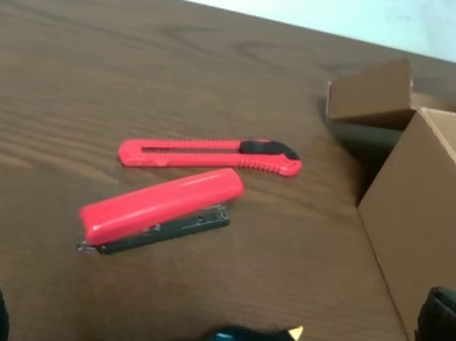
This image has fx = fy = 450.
The approach-axis offset between the TCP and the red cutter is 25.3 centimeters.
Looking down the gripper's axis, the fingertips are behind the red stapler by 15.9 centimeters.
Relative to my fingers, the red stapler is on my left.
